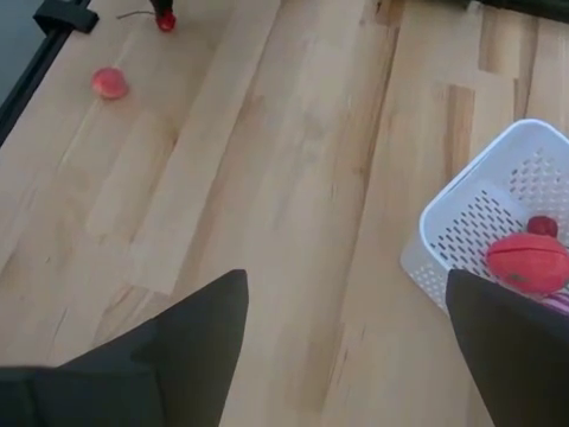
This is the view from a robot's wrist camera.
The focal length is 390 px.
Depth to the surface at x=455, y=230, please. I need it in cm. 33.2 centimetres
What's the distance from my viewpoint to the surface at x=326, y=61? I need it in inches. 16.0 inches
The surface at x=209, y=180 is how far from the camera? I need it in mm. 356 millimetres
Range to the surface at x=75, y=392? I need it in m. 0.042 metres
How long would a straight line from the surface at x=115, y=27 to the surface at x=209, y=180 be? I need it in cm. 21.1 centimetres
